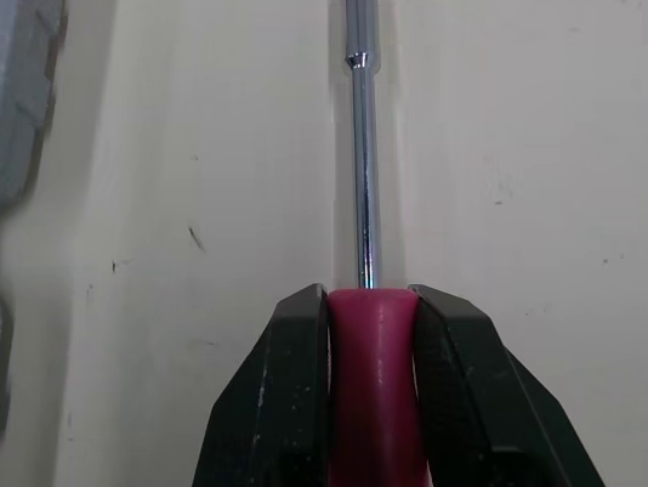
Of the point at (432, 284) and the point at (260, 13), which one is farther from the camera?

the point at (260, 13)

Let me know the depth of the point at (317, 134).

0.120 m

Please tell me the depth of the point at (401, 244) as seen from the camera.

0.112 m

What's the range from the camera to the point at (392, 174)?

0.117 m

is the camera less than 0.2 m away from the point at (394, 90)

yes

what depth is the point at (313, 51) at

0.126 m

